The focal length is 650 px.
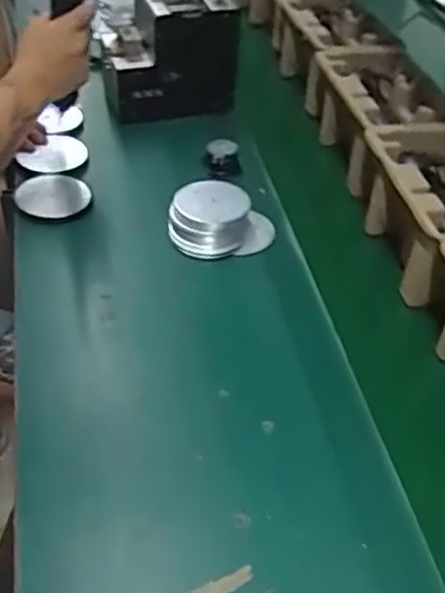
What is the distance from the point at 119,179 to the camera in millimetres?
945

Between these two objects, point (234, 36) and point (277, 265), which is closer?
point (277, 265)

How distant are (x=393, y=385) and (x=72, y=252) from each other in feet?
1.397

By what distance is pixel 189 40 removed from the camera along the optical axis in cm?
100.2

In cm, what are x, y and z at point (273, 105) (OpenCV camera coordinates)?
(8.8, -33.0, 125.4)

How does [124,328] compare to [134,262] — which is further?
[134,262]

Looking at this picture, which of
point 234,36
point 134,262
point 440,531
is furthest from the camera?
point 234,36

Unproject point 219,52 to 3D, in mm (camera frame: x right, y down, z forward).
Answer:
(-7, -338, 1007)

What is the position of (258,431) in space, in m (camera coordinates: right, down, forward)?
(0.034, 0.134, 0.620)

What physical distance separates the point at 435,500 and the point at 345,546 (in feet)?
0.548

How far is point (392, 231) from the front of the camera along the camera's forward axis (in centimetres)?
87.6

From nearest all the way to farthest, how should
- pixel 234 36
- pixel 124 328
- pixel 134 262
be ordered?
pixel 124 328 < pixel 134 262 < pixel 234 36

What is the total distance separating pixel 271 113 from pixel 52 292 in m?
0.646

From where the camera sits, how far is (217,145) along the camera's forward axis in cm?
94.6

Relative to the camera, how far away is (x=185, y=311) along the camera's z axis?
29.08 inches

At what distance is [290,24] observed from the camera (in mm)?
1228

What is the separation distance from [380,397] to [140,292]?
320 mm

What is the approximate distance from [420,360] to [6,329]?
578 millimetres

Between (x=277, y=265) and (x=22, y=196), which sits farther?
(x=22, y=196)

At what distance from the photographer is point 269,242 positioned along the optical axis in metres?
0.849

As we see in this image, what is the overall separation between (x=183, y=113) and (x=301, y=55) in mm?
247

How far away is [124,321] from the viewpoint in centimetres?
73.9

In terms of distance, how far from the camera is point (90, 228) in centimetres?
84.2
